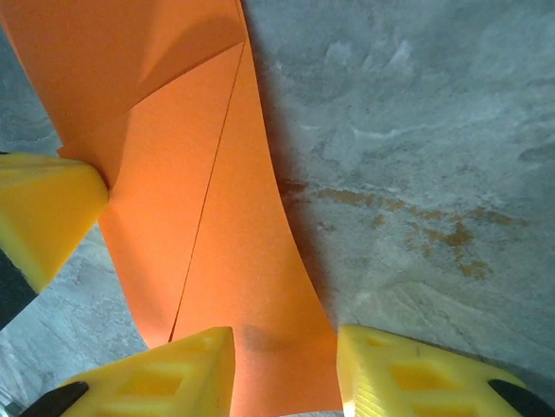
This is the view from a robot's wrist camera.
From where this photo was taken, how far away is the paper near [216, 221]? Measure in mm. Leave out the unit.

102

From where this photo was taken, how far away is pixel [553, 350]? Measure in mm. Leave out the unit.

64

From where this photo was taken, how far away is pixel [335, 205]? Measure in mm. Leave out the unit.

80

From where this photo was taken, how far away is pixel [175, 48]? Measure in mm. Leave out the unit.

90

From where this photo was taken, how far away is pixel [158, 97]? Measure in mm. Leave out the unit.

100

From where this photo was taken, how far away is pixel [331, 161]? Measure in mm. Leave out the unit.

76

